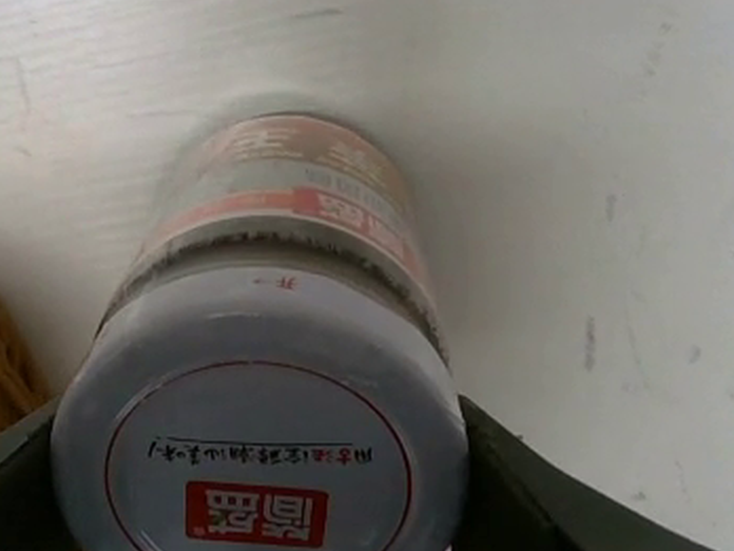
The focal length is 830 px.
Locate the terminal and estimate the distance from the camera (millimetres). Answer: I don't see the terminal anywhere in the frame.
Give a pixel on a purple-lidded jar, and its distance along the optical axis in millimetres. Answer: (260, 478), 116 millimetres
